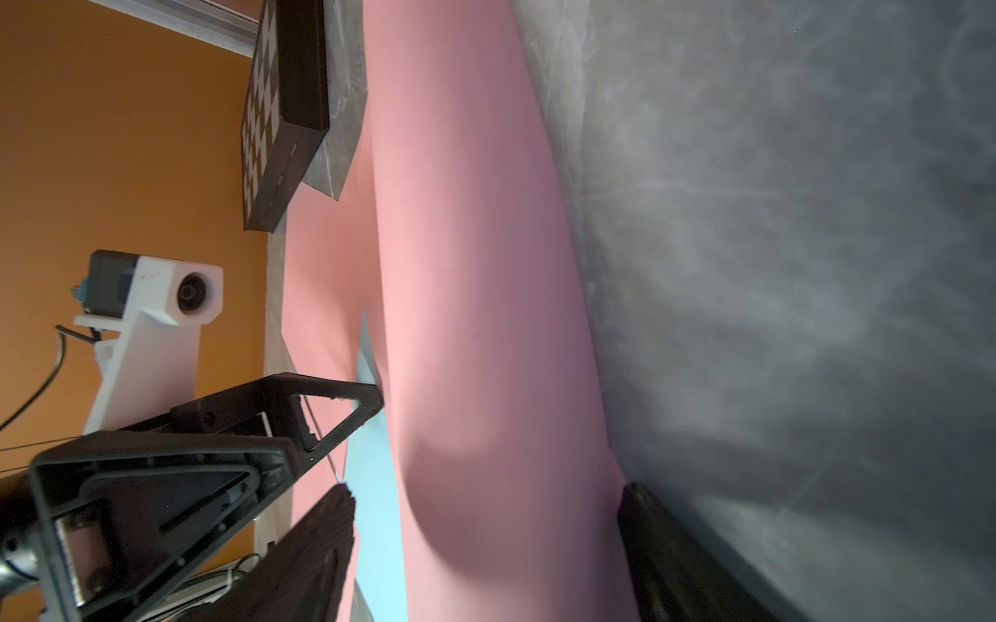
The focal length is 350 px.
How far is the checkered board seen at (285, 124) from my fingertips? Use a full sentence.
From the fingertips, the distance to the checkered board seen at (285, 124) comes to 333 millimeters.
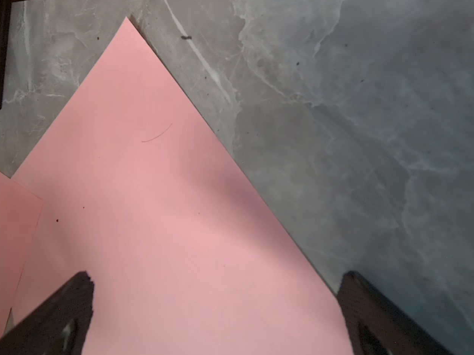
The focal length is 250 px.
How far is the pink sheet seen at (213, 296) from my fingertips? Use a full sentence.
From the fingertips, the distance to the pink sheet seen at (213, 296) comes to 41 millimeters.
